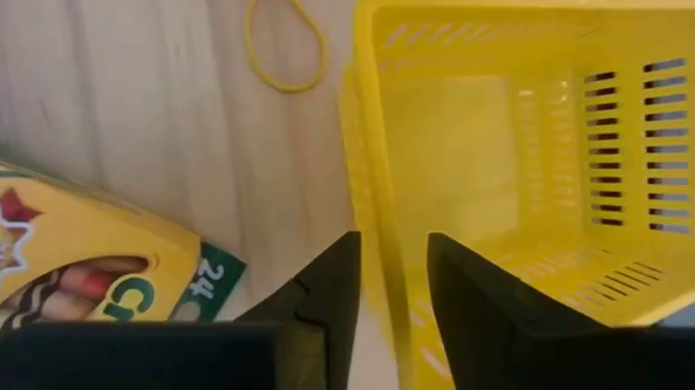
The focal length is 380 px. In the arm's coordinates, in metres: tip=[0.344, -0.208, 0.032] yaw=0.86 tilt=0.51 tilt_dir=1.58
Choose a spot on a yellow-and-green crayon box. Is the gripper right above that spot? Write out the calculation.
Yellow-and-green crayon box: pixel (100, 262)
Where the gripper would land: (352, 227)
Offset right in the image: about -0.077 m
Offset up in the image: about -0.001 m
Image right, in the arm's axes = (cos(yaw), sin(yaw)) = (cos(0.86), sin(0.86)) = (0.652, 0.758)
Image up, in the arm's axes = (-sin(yaw), cos(yaw)) = (-0.758, 0.652)
Move = offset right * image right + offset up * image up = -0.077 * (0.652, 0.758) + (-0.001) * (-0.758, 0.652) = (-0.049, -0.059) m
Target = tip + move = (0.344, -0.208) + (-0.049, -0.059) = (0.295, -0.267) m
Length of the move = sqrt((-0.049)^2 + (-0.059)^2) = 0.077 m
Lined up (within 0.02 m)? 0.077 >= 0.02, so no
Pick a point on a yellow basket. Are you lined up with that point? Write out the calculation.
Yellow basket: pixel (535, 104)
Where the gripper would land: (352, 227)
Offset right in the image: about 0.096 m
Offset up in the image: about 0.055 m
Image right, in the arm's axes = (cos(yaw), sin(yaw)) = (cos(0.86), sin(0.86)) = (0.652, 0.758)
Image up, in the arm's axes = (-sin(yaw), cos(yaw)) = (-0.758, 0.652)
Move = offset right * image right + offset up * image up = 0.096 * (0.652, 0.758) + 0.055 * (-0.758, 0.652) = (0.021, 0.109) m
Target = tip + move = (0.344, -0.208) + (0.021, 0.109) = (0.365, -0.099) m
Length of the move = sqrt(0.021^2 + 0.109^2) = 0.111 m
Lined up (within 0.02 m)? 0.111 >= 0.02, so no
